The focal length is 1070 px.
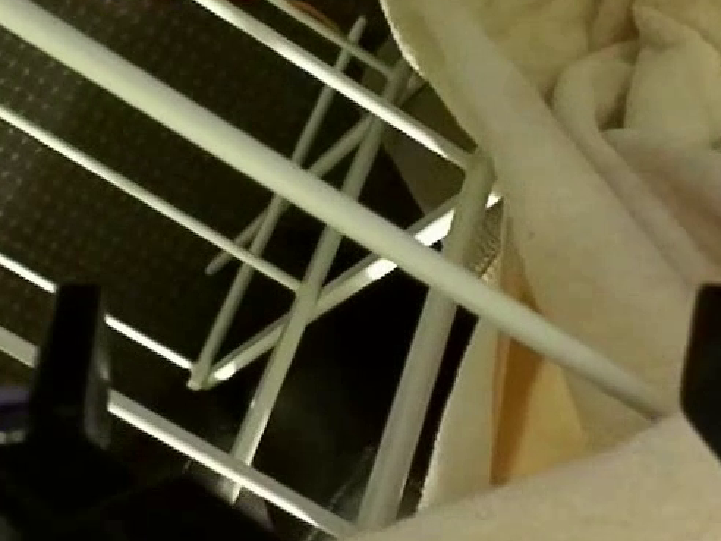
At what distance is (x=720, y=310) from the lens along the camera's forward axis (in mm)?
160

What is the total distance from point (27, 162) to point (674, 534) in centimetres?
108.9

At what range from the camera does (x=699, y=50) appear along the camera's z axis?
71.0cm

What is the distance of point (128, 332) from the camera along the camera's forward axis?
126.8 cm

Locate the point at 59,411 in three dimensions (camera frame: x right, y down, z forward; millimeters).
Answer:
(-34, 16, 119)

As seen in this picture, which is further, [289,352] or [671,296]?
[289,352]

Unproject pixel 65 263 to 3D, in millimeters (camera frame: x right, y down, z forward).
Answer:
(-374, -9, 1327)

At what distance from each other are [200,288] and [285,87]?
0.276 m

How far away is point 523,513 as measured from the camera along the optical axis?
0.317 metres

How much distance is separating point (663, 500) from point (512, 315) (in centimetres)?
6.5

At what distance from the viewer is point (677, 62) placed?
69.3 centimetres

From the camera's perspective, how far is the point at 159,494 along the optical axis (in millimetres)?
96

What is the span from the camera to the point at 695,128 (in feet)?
2.148

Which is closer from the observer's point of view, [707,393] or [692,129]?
[707,393]

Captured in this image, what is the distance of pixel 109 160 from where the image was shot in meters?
1.277

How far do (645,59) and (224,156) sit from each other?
1.575 ft

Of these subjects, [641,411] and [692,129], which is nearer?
[641,411]
